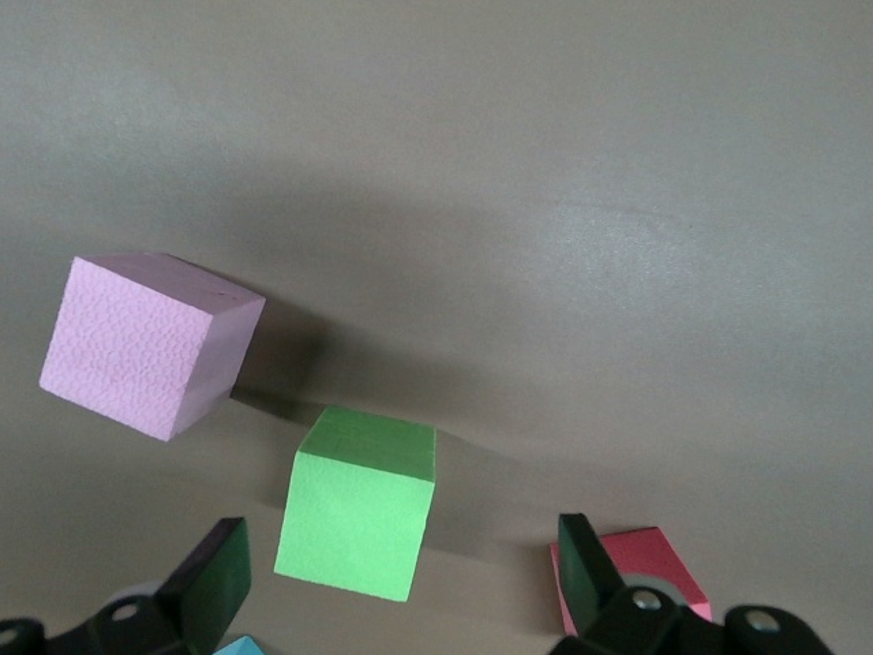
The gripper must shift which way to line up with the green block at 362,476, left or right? My answer: left.
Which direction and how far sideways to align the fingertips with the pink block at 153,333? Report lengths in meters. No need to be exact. About 0.10 meters left, I think.
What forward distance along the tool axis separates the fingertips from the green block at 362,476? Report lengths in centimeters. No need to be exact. Close to 6 centimeters.
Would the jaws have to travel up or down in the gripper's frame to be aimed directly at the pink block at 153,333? It's up.
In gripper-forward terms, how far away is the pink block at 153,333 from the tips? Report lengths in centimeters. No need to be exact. The pink block at 153,333 is 6 centimeters ahead.
